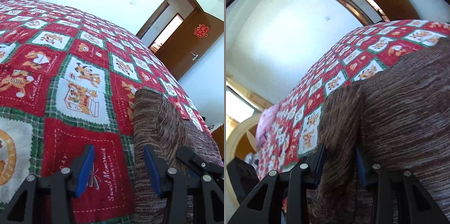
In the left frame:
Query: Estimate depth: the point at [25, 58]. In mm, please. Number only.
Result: 141
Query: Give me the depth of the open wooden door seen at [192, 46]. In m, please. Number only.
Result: 1.684
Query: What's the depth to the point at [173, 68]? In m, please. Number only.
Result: 2.067
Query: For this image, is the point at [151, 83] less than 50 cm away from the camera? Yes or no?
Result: yes
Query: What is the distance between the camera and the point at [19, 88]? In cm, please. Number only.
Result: 11.0
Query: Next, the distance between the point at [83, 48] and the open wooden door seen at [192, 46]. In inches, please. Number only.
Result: 93.9
